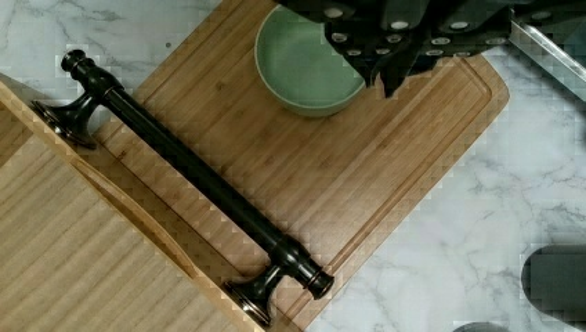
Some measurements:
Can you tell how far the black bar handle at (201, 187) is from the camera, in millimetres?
365 millimetres
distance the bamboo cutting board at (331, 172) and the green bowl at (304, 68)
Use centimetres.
11.2 centimetres
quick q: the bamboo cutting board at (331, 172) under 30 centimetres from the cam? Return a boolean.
false
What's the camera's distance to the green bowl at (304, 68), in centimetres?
44.4 centimetres
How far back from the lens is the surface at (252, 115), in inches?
17.5 inches
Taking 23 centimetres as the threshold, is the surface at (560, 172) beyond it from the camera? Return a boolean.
true
